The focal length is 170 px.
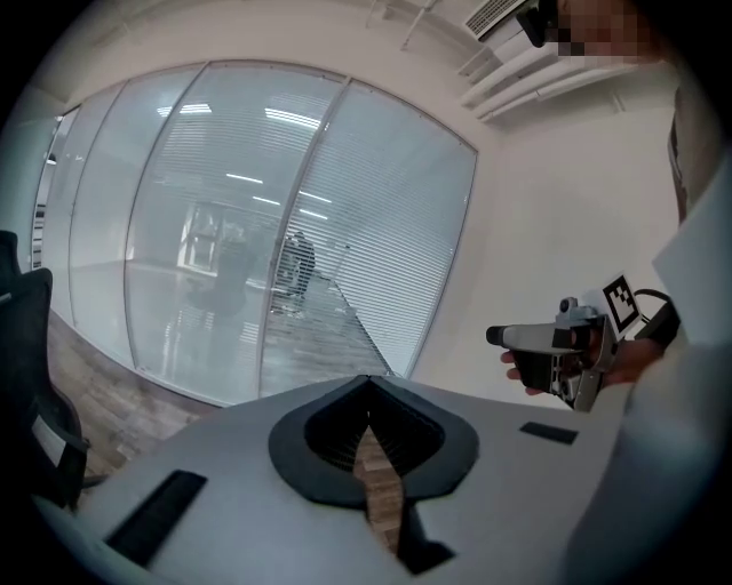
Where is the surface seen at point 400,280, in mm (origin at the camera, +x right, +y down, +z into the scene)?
(222, -78, 1101)

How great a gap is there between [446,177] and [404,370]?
1.48 m

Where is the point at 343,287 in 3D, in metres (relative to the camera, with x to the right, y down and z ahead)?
(-0.135, -0.030, 1.009)

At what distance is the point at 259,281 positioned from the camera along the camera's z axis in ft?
2.77

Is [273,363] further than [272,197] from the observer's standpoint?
Yes

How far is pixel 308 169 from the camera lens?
801 mm

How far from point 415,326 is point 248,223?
123.3 cm

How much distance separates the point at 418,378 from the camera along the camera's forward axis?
1.25 meters

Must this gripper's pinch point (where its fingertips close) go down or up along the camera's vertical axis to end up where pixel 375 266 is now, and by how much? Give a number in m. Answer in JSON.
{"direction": "up", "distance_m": 0.210}

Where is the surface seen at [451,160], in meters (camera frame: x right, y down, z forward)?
(0.616, -0.965, 1.004)

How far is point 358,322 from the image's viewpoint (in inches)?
42.56

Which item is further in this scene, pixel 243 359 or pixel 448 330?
pixel 448 330

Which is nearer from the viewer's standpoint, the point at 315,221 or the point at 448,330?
the point at 315,221

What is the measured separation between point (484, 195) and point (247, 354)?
6.391ft

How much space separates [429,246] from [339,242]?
1.965ft

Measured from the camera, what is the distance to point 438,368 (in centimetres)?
114.8

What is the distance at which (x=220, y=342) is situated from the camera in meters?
0.84

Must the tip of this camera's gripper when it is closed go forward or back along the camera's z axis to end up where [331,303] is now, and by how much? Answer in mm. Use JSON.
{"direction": "forward", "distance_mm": 899}

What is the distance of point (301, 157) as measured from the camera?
758mm

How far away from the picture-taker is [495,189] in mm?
970

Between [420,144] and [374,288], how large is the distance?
1033mm

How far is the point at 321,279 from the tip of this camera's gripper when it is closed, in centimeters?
90.4

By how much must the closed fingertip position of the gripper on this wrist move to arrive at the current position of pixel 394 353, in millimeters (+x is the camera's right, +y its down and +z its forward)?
(193, 395, 1103)

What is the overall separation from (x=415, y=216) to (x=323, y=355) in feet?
3.54

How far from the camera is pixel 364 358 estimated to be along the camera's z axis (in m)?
1.15
